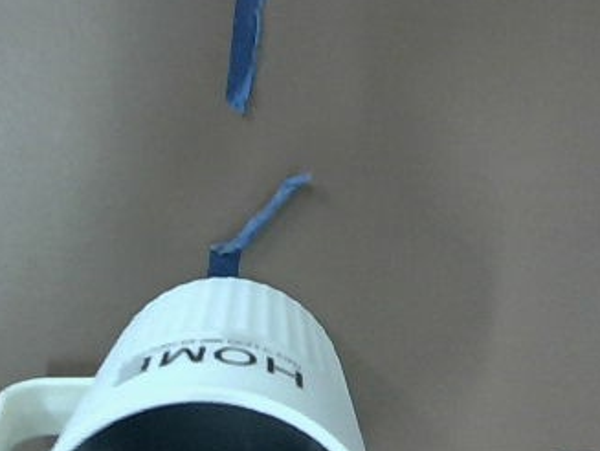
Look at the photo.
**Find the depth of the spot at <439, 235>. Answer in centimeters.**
27.2 centimeters

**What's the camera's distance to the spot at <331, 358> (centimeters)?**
25.0 centimeters

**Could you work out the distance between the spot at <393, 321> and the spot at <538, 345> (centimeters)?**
4.8 centimeters

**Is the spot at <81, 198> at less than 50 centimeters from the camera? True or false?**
true

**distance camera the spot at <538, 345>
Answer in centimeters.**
28.1 centimeters

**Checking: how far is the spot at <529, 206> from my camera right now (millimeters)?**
270 millimeters

